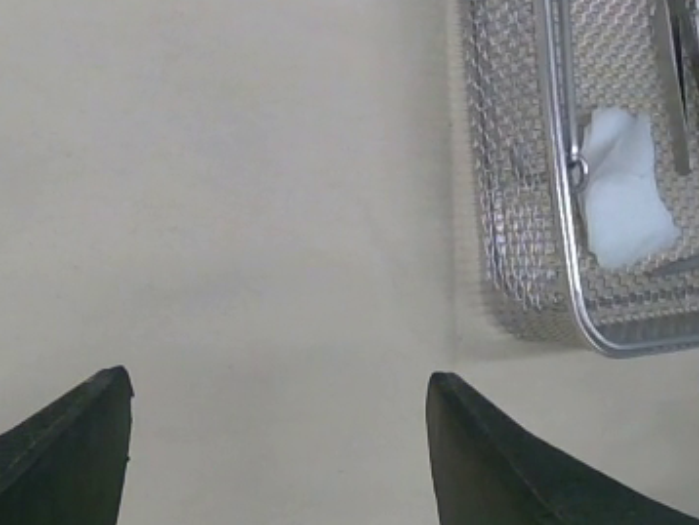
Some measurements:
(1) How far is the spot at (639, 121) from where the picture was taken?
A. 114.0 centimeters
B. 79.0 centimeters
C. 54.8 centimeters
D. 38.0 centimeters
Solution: D. 38.0 centimeters
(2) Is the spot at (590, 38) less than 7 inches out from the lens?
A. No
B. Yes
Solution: A. No
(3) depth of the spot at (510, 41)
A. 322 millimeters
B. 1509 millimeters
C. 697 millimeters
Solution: A. 322 millimeters
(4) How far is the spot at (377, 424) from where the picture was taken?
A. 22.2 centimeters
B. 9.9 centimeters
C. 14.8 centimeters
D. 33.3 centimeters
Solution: D. 33.3 centimeters
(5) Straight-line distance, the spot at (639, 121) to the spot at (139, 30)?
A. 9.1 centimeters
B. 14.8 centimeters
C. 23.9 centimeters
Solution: C. 23.9 centimeters
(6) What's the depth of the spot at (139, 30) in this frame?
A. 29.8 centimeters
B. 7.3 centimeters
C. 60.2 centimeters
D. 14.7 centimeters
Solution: A. 29.8 centimeters
